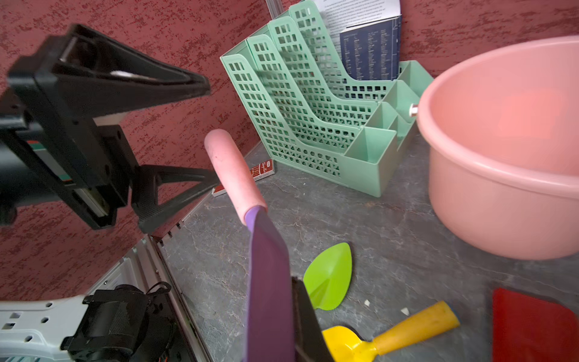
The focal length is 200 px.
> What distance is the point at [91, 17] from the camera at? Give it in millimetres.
407 mm
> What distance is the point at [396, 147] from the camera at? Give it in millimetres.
384 mm
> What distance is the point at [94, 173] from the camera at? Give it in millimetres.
125 mm
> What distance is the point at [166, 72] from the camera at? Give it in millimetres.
136 mm
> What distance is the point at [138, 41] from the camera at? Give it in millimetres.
465 mm
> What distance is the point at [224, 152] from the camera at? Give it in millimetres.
142 mm
